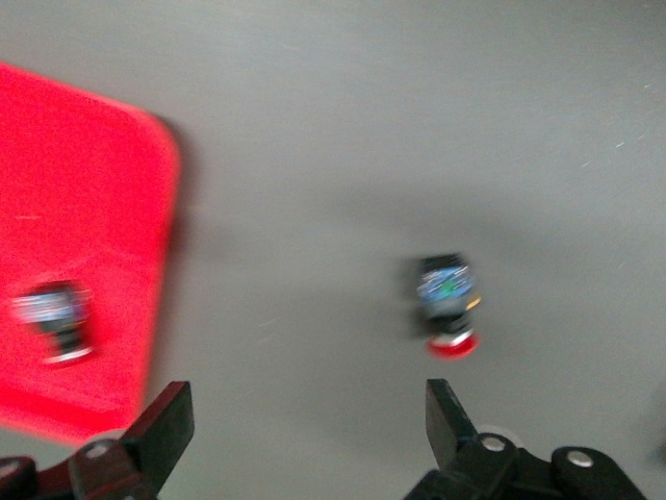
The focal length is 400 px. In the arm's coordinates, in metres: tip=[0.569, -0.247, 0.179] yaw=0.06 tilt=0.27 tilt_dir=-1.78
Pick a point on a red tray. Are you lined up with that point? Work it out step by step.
Red tray: at (88, 164)
Spot straight below the gripper: (339, 252)
Gap right in the picture: about -0.201 m
Gap up in the picture: about 0.077 m
Picture right, in the arm's axes = (cos(yaw), sin(yaw)) = (cos(0.06), sin(0.06)) = (0.998, 0.060)
Picture up, in the arm's axes = (-sin(yaw), cos(yaw)) = (-0.060, 0.998)
Move = gap right * picture right + gap up * picture up = -0.201 * (0.998, 0.060) + 0.077 * (-0.060, 0.998) = (-0.205, 0.065) m
Target = tip + move = (0.569, -0.247) + (-0.205, 0.065) = (0.364, -0.182) m
Distance to move = sqrt((-0.205)^2 + 0.065^2) = 0.215 m
Lined up (within 0.02 m)? 0.215 >= 0.02, so no
